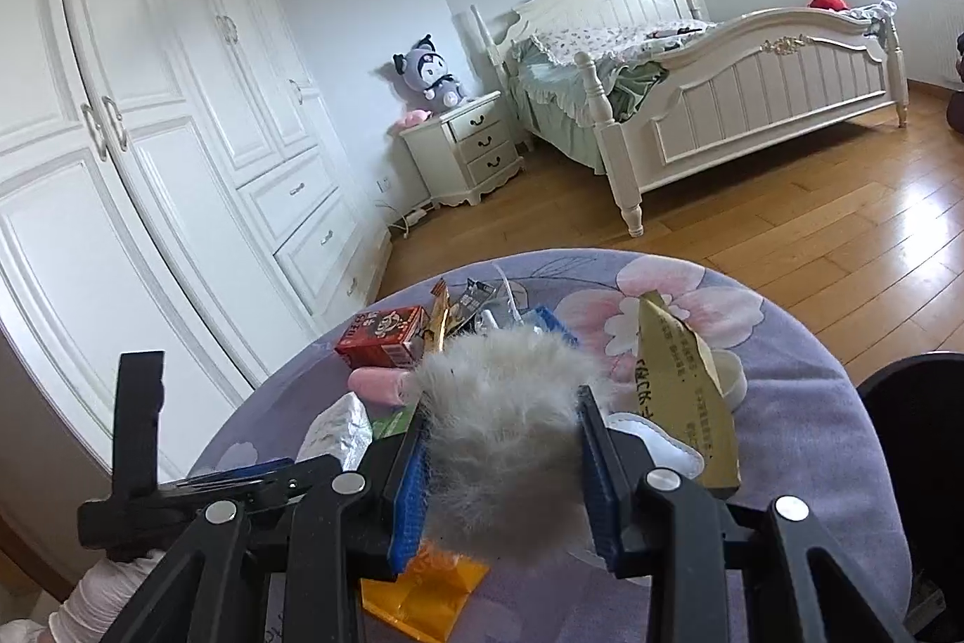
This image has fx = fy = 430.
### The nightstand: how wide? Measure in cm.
Around 67 cm across.

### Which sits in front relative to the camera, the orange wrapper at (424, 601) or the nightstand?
The closer one is the orange wrapper.

